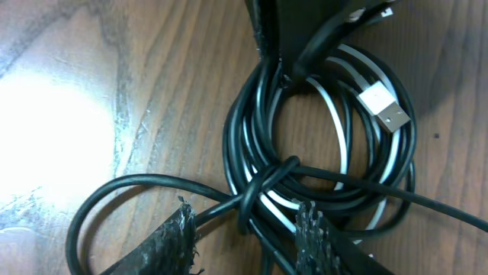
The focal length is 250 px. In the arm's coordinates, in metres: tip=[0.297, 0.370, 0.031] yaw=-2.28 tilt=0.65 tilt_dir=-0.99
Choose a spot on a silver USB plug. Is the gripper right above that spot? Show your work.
Silver USB plug: pixel (377, 99)
Where the gripper would land: (231, 218)
Gap right in the picture ≈ 0.073 m
Gap up in the picture ≈ 0.058 m
Picture right, in the arm's axes = (cos(yaw), sin(yaw)) = (cos(-2.28), sin(-2.28)) = (-0.651, -0.759)
Picture up, in the arm's axes = (-sin(yaw), cos(yaw)) = (0.759, -0.651)
Move = gap right × picture right + gap up × picture up = 0.073 × (-0.651, -0.759) + 0.058 × (0.759, -0.651) = (-0.004, -0.093) m
Goal = tip + move = (0.297, 0.370) + (-0.004, -0.093) = (0.293, 0.277) m
Distance to move = √((-0.004)² + (-0.093)²) = 0.093 m
Lined up (within 0.02 m)? 0.093 ≥ 0.02, so no
